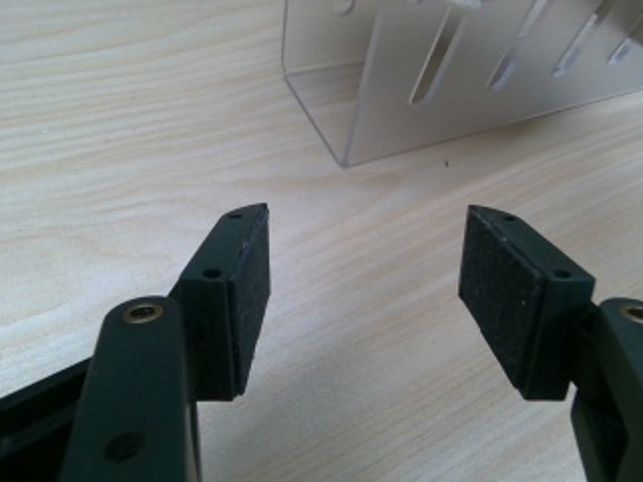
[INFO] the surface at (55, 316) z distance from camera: 13.8 cm
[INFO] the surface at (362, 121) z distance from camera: 16.5 cm
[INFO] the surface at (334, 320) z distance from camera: 14.8 cm
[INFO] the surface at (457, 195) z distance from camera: 18.7 cm
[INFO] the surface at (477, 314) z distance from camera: 10.2 cm
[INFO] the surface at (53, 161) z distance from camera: 17.0 cm
